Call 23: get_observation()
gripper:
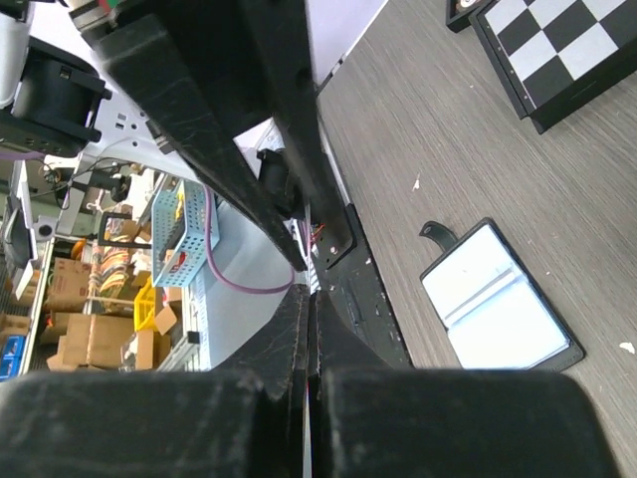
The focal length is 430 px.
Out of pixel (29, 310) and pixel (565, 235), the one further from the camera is pixel (29, 310).
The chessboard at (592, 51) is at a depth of 354 millimeters.
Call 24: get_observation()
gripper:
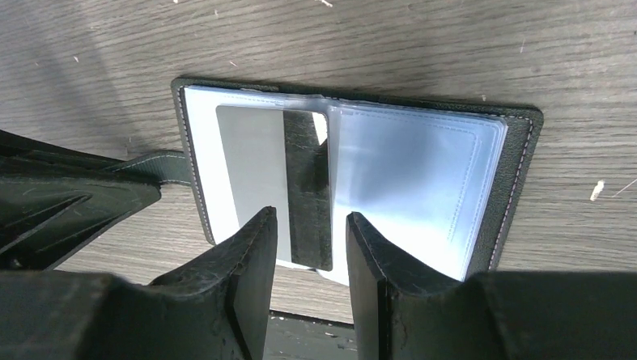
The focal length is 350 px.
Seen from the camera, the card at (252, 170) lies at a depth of 170 millimeters.
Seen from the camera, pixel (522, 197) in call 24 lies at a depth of 140 millimeters.
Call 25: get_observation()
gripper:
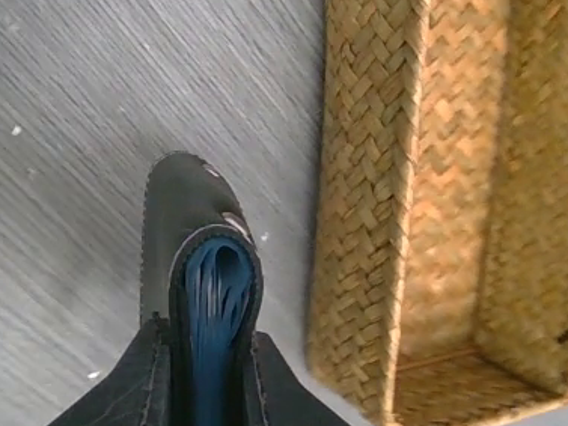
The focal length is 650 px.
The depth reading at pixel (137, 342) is 128 millimeters.
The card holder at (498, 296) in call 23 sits 403 millimeters from the camera.
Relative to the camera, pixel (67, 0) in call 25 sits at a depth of 215 millimeters.
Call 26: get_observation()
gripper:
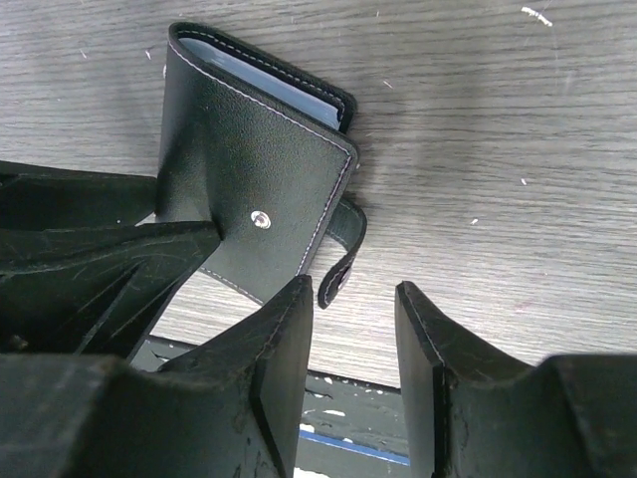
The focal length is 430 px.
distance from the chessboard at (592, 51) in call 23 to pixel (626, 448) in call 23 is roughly 311 millimeters
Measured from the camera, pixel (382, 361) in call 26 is 222 millimeters away.
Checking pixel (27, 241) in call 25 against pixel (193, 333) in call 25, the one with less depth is pixel (193, 333) in call 25.
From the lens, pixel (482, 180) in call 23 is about 455 millimeters away.
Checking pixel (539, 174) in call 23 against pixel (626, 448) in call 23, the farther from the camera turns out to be pixel (539, 174) in call 23.
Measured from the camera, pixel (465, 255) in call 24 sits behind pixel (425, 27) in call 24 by 31 millimeters.
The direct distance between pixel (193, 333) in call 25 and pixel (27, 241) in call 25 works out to 125 millimeters.
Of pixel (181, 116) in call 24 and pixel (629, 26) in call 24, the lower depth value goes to pixel (629, 26) in call 24.
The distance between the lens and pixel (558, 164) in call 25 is 288 millimeters.
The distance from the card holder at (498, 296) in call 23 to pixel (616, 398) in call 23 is 121 millimeters.
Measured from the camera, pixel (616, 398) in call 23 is 317 millimeters away.
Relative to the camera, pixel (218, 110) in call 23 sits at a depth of 158 millimeters.
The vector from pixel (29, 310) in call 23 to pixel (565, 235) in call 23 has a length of 4271 millimeters.
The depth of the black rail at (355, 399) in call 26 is 249 millimeters.
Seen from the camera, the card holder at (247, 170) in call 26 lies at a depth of 165 millimeters.
